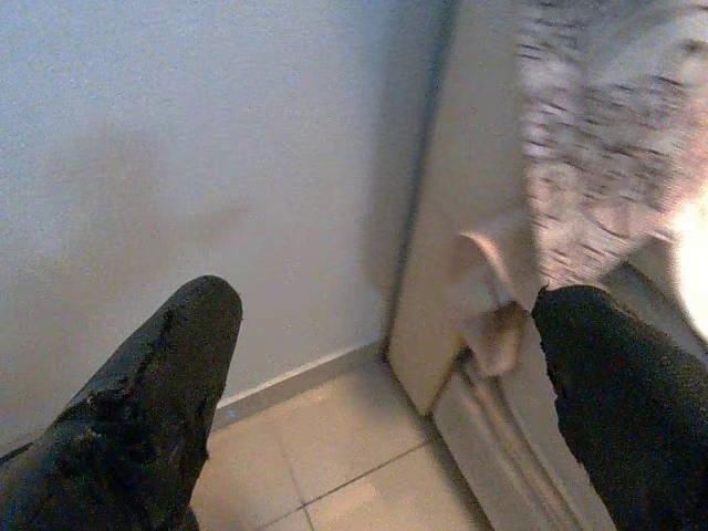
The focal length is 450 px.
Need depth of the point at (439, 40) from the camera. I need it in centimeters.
37.7 centimeters
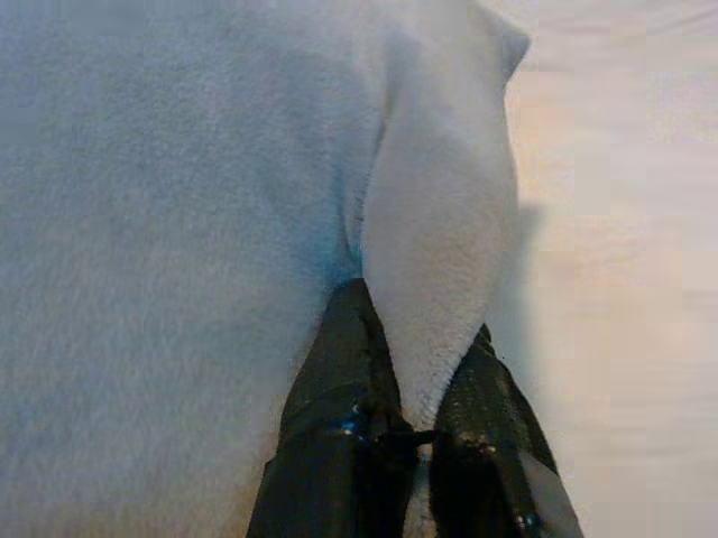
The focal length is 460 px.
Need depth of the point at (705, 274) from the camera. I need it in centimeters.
25.9 centimeters
